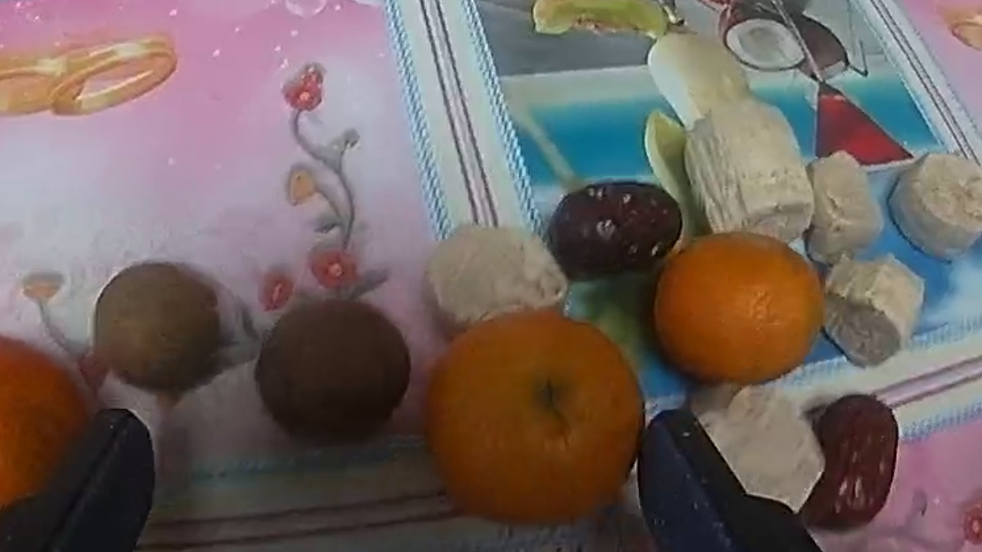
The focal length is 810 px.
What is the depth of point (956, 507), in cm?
12.9
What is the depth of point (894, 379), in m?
0.146
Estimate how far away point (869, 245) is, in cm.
16.5
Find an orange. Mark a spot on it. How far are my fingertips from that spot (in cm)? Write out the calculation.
Where the fingertips would meet: pixel (395, 416), depth ~ 13.1 cm
Orange: pixel (533, 397), depth ~ 11.2 cm
Forward = object depth - fingertip depth = 11.2 - 13.1 = -1.9 cm
Right of the fingertips ~ 1.9 cm
Down from the fingertips ~ -0.7 cm
Total distance = sqrt(forward**2 + right**2 + down**2) = sqrt((-1.9)**2 + 1.9**2 + (-0.7)**2) = 2.8 cm
